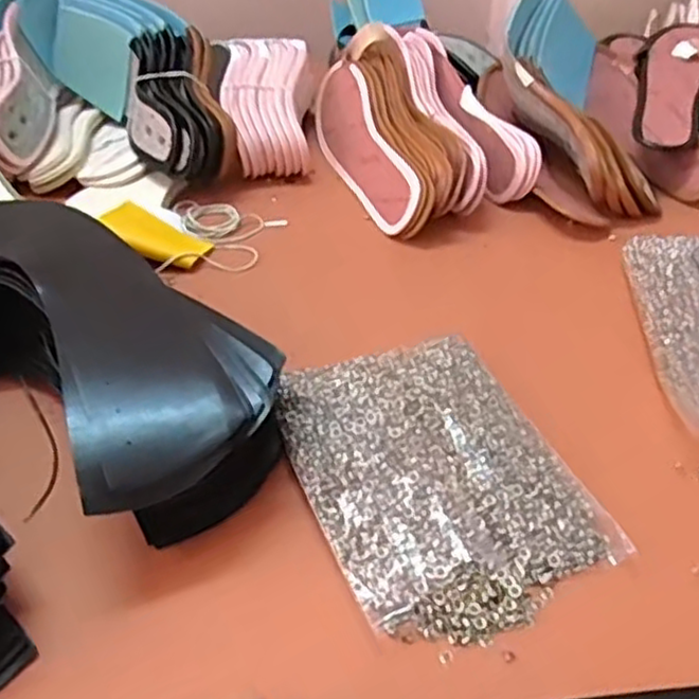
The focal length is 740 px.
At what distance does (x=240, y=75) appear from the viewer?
68.8 centimetres

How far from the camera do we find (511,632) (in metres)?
0.334

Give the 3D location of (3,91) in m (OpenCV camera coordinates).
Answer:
(-0.299, -0.223, 0.636)

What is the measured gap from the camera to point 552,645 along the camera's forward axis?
0.329 m

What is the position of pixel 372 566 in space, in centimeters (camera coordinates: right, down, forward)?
(1.1, 10.3, 35.1)

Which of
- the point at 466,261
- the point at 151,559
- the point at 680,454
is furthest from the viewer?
the point at 466,261

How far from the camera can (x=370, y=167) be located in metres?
0.630

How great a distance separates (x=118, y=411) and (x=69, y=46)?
508 millimetres

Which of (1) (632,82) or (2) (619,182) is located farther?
(1) (632,82)

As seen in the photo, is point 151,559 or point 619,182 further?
point 619,182

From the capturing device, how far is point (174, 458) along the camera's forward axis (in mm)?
338

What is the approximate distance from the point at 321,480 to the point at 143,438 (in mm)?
94

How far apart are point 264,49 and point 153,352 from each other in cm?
44.8

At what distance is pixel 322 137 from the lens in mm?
716

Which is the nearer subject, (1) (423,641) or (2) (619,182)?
(1) (423,641)

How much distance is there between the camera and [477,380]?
432 millimetres

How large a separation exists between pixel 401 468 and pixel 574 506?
0.303 ft

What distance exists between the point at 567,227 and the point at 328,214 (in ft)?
0.649

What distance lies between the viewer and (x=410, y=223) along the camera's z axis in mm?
585

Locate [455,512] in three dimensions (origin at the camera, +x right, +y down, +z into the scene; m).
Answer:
(0.053, 0.081, 0.366)

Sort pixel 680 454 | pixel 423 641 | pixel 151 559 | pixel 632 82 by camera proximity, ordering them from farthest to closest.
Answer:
pixel 632 82 > pixel 680 454 > pixel 151 559 > pixel 423 641

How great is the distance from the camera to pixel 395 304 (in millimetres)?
529

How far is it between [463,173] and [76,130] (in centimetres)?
37.0
